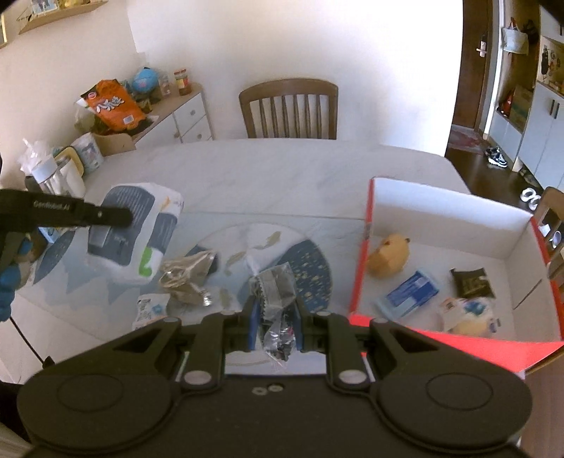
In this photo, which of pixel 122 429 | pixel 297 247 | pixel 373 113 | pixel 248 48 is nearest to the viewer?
pixel 122 429

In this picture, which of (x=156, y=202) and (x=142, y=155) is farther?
(x=142, y=155)

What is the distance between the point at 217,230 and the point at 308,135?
947 mm

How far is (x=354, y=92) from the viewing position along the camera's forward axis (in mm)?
1049

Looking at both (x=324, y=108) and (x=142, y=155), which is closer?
(x=142, y=155)

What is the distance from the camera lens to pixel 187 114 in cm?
107.6

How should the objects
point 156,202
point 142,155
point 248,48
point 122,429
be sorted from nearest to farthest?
1. point 122,429
2. point 156,202
3. point 142,155
4. point 248,48

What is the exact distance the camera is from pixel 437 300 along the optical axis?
1.014 ft

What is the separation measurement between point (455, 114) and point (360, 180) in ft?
9.186

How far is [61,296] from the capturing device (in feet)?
1.268

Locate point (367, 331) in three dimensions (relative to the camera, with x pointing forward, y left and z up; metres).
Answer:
(0.088, -0.033, -0.033)

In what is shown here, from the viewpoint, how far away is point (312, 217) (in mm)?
448

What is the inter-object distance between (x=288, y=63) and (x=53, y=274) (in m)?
1.203

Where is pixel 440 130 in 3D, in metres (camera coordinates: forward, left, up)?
(1.059, -0.832, 0.562)

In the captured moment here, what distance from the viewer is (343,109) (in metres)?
1.127

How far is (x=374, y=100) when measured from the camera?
1055 mm

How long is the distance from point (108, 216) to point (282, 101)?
3.667ft

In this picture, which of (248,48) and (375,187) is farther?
(248,48)

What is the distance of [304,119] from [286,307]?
121.1cm

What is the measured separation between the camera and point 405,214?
35.1 centimetres

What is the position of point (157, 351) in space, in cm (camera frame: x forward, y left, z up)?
(6.5, 3.4, -3.2)

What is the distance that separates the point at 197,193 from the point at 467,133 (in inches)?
117.62

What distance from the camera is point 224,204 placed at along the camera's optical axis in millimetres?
500
